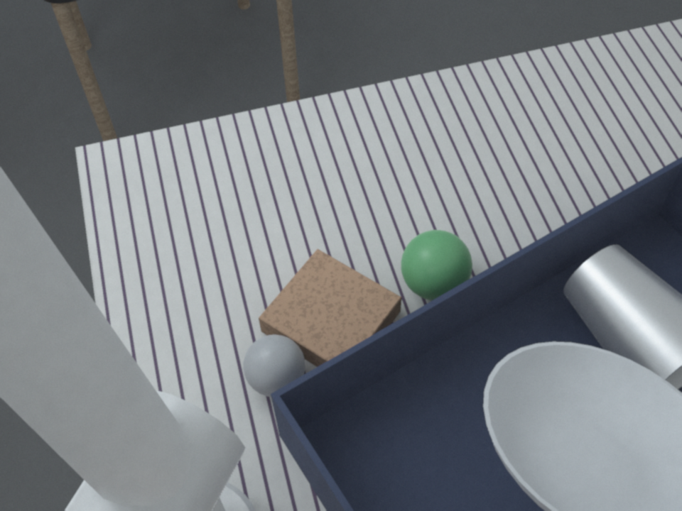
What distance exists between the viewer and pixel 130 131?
5.944 feet

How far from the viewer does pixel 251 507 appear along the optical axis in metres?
0.573

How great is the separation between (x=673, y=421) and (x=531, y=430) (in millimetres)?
99

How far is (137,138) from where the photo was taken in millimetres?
799

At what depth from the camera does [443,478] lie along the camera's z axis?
0.612m

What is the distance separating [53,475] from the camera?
1.401 m

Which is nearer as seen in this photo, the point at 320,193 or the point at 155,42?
the point at 320,193

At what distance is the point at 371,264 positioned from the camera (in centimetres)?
71.7

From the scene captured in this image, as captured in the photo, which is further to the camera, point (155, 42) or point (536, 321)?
point (155, 42)

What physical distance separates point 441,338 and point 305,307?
0.357ft

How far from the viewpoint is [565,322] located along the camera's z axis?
26.75 inches

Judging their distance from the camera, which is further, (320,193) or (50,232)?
(50,232)

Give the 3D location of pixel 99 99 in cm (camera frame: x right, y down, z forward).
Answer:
(-44.7, -29.1, 158.3)

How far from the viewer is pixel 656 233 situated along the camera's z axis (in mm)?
725

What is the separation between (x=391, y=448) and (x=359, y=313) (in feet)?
0.350

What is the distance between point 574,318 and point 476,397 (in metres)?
0.108

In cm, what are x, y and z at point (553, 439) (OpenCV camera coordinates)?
(13.8, 12.0, 55.7)

